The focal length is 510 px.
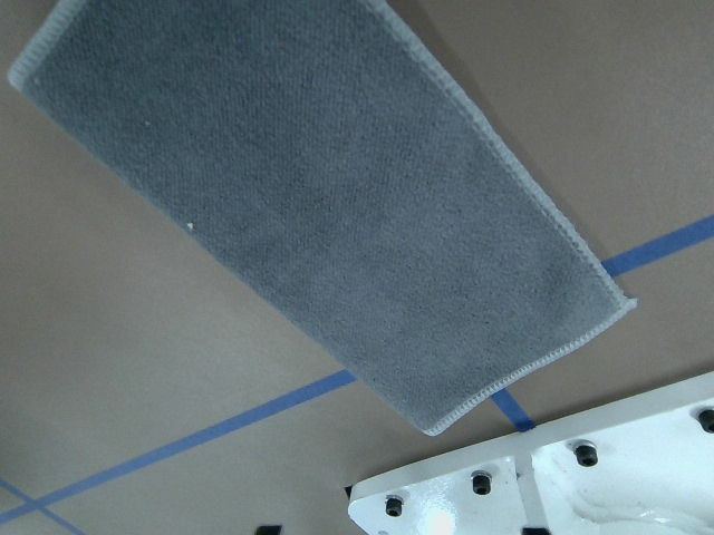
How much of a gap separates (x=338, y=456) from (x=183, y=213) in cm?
19.1

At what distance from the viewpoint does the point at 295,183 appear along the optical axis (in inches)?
8.40

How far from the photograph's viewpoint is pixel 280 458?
0.344m

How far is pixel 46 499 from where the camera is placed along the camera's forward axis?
0.424 meters

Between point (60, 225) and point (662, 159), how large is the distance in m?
0.265

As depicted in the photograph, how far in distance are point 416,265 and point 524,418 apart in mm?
124

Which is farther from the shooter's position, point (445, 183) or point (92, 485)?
point (92, 485)

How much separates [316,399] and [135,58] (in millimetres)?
200

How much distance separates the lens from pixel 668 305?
23.4 cm

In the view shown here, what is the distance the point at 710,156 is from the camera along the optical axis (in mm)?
193

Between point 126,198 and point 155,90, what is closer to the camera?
point 155,90

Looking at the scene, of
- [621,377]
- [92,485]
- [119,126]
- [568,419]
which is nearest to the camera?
[119,126]

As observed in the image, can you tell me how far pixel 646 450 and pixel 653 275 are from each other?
0.109 meters

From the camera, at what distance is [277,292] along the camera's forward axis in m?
0.252

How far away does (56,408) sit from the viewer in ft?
1.126

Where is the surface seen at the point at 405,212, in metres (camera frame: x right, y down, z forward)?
(0.020, -0.022, 0.216)

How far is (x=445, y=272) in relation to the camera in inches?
9.10

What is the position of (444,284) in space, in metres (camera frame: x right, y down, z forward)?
(0.040, 0.009, 0.235)

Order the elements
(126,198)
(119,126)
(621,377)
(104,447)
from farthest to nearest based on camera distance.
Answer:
(104,447)
(621,377)
(126,198)
(119,126)

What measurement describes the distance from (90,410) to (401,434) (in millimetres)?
204

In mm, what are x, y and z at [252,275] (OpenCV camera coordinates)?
(-50, 5, 248)

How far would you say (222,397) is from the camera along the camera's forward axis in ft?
1.029

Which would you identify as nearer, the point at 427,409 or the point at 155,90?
the point at 155,90
